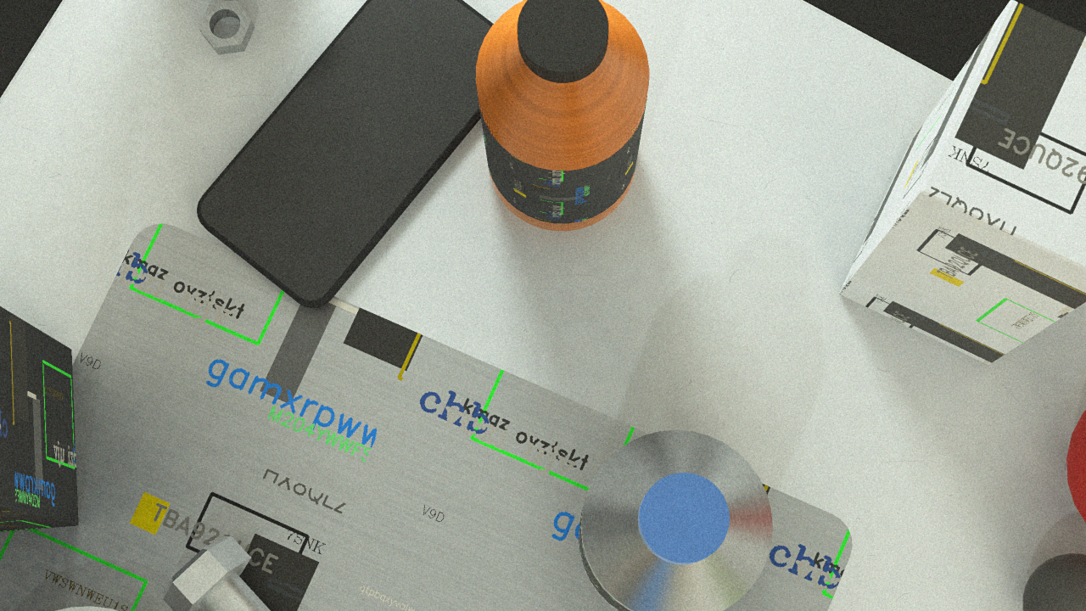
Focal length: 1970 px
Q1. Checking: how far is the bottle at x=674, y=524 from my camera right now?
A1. Approximately 65.4 cm.

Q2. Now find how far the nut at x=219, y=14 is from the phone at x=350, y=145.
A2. Approximately 8.0 cm.

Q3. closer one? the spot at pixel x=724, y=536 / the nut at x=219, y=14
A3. The spot at pixel x=724, y=536.

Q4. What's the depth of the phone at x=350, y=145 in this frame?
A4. Approximately 80.9 cm.

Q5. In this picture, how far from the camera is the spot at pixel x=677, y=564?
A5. Approximately 66.9 cm.

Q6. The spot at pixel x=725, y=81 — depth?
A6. Approximately 82.1 cm.

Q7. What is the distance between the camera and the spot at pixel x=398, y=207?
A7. Approximately 80.5 cm.

